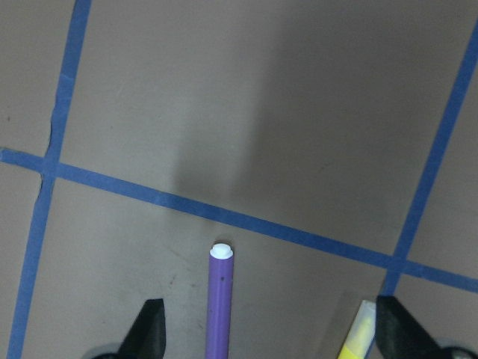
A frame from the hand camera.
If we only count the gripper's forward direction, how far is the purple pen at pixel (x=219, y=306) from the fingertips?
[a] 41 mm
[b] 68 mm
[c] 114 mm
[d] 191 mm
[b] 68 mm
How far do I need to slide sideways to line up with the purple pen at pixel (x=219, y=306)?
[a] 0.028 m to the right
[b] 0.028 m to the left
[b] 0.028 m to the left
